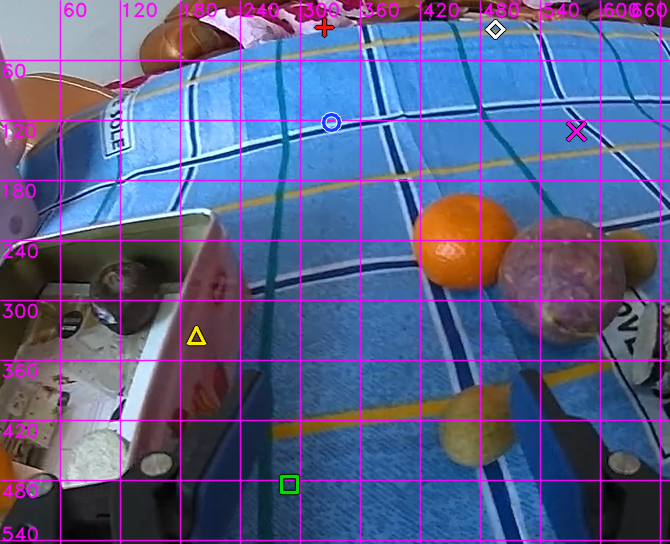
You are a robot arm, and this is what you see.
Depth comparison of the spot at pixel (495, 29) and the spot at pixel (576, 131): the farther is the spot at pixel (495, 29).
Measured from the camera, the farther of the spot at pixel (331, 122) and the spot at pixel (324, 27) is the spot at pixel (324, 27).
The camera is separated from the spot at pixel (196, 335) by fifteen centimetres.
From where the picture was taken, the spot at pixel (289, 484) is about fourteen centimetres away.
